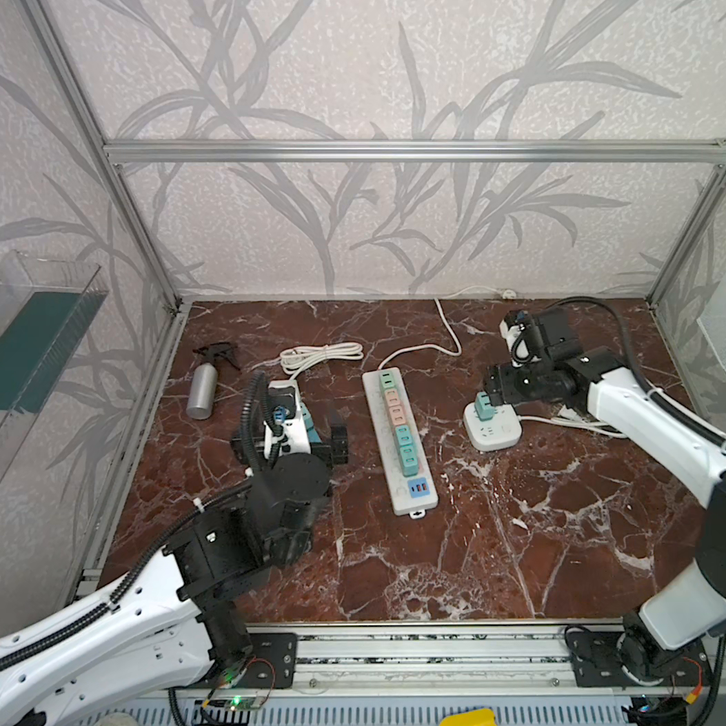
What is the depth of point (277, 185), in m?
1.05
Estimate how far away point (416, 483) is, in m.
0.91
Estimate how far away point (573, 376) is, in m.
0.63
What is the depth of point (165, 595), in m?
0.47
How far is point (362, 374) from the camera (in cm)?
108.2
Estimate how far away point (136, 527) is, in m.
0.89
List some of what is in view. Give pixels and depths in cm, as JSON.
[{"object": "long white power strip", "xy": [411, 496], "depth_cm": 89.7}, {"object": "silver spray bottle", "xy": [200, 399], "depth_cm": 102.4}]
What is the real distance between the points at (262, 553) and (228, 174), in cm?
78.2
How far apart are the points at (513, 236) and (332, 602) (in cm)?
83.9
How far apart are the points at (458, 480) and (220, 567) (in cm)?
54.9
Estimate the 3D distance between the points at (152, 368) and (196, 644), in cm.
70.9
